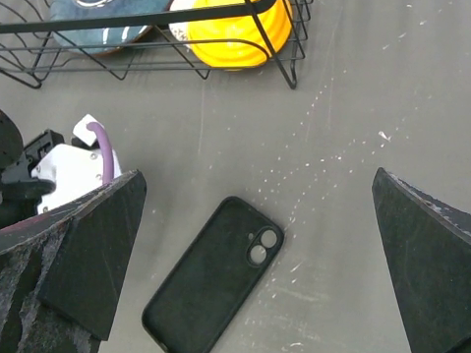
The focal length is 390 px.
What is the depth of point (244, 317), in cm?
35.1
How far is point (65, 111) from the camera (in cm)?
51.9
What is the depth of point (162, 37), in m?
0.524
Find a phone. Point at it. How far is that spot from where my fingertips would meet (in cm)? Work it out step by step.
Where the fingertips would meet: pixel (258, 178), depth ≈ 14.9 cm
Phone: pixel (207, 285), depth ≈ 36.9 cm
Ahead = object depth − fingertip depth = 36.9 − 14.9 = 22.0 cm
Right of the fingertips ≈ -5.4 cm
Down from the fingertips ≈ 13.3 cm
Total distance = √(ahead² + right² + down²) = √(22.0² + (-5.4)² + 13.3²) = 26.3 cm
